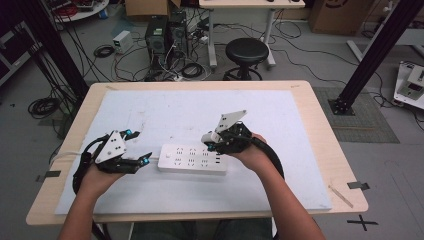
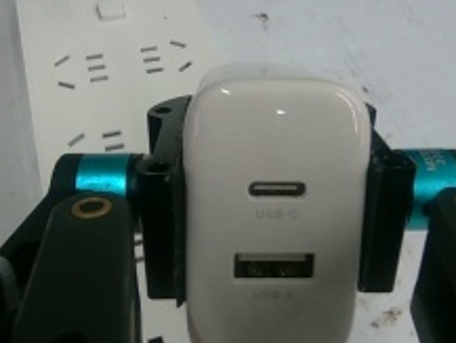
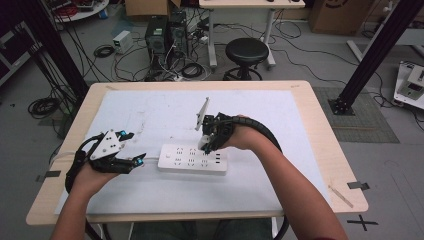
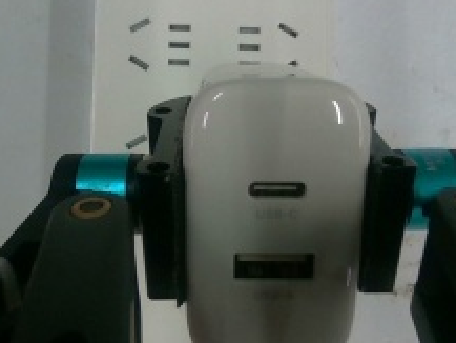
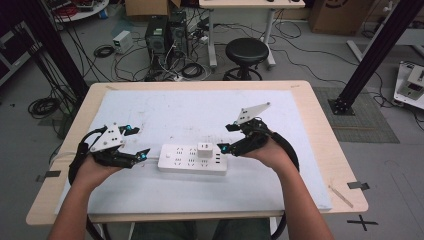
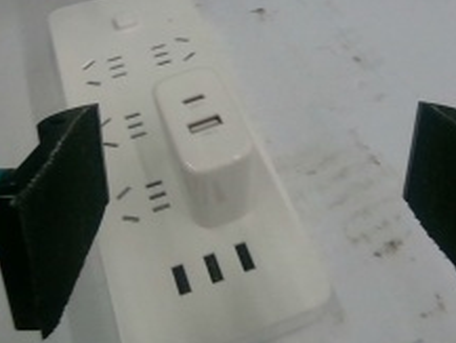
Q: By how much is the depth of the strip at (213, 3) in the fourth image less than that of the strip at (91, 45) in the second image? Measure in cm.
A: 4.4 centimeters
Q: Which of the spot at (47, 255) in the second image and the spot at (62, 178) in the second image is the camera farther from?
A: The spot at (62, 178) in the second image
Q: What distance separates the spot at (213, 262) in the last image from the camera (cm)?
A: 19.1 centimeters
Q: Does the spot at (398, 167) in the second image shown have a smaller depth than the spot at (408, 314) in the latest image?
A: Yes
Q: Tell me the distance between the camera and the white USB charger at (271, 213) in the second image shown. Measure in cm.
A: 8.7 centimeters
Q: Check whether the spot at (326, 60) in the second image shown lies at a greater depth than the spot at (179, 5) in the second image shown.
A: Yes
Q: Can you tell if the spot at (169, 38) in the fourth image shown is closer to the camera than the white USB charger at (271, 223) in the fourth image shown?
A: No
